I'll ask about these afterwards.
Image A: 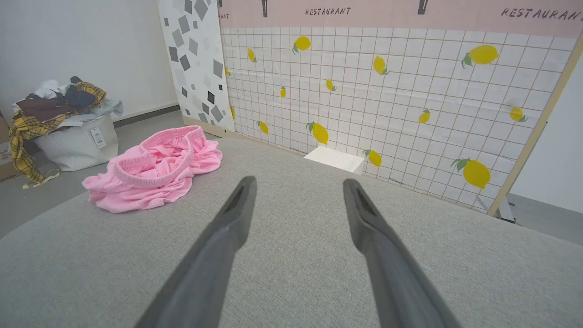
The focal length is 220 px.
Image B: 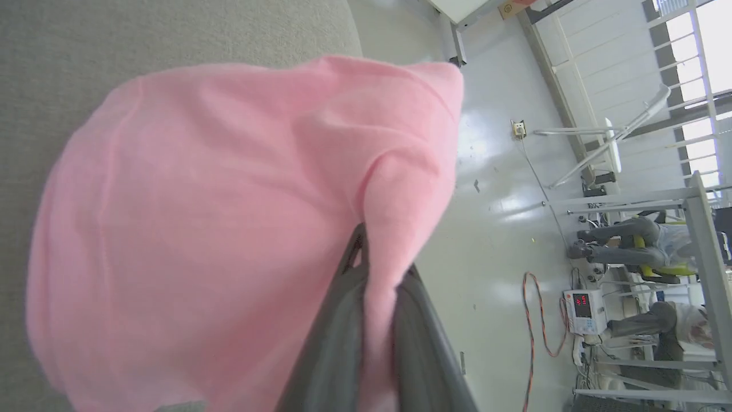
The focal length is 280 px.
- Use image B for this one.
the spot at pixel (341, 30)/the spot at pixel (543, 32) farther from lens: spot at pixel (543, 32)
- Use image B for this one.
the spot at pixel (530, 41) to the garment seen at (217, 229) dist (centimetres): 309.4
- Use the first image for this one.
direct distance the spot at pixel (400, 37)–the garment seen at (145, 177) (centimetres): 79.3
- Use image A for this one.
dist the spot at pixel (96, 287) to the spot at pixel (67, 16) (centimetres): 183.8
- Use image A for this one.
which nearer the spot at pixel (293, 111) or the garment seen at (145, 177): garment seen at (145, 177)
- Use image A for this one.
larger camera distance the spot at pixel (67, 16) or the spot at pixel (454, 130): spot at pixel (67, 16)
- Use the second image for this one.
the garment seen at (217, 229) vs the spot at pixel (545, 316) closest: garment seen at (217, 229)
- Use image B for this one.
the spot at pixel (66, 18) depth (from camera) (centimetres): 12.6
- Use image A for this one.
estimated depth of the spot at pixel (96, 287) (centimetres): 24.3
